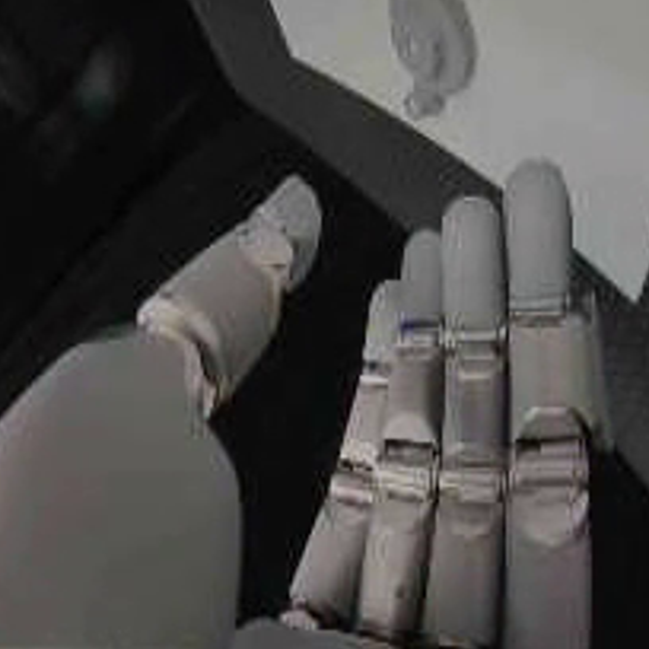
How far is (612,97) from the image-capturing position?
0.514 feet

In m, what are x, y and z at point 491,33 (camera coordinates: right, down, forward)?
(0.086, -0.118, 0.200)

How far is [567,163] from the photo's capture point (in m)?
0.21

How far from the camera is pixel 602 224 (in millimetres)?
203

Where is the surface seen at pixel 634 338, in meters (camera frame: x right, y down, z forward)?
(0.185, 0.003, 0.228)

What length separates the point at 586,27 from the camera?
0.15 metres

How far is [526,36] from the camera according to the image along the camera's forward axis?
7.14 inches

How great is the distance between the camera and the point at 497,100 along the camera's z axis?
9.00 inches

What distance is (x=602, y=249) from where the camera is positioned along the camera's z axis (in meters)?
0.21

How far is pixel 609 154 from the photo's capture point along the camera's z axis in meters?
0.18

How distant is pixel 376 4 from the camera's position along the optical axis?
272mm
